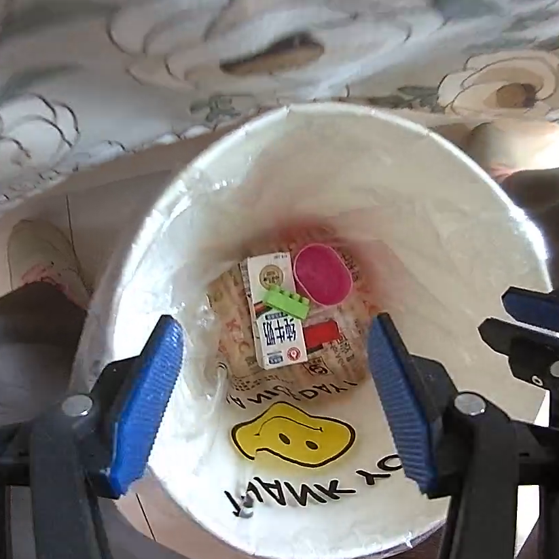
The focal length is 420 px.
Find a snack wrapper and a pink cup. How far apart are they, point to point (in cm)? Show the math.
Snack wrapper: pixel (335, 355), depth ≈ 42.1 cm
Pink cup: pixel (323, 274), depth ≈ 42.8 cm
Difference in the image plane ≈ 8.8 cm
Depth difference = 42.8 - 42.1 = 0.7 cm
Straight-line distance = √(difference in the image plane² + depth difference²) = √(8.8² + 0.7²) = 8.8 cm
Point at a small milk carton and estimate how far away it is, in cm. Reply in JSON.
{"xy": [274, 314], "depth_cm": 42.1}
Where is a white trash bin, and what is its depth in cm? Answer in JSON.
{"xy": [492, 206], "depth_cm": 21.4}
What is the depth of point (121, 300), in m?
0.178
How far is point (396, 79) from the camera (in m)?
0.186
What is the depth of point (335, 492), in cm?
23.5
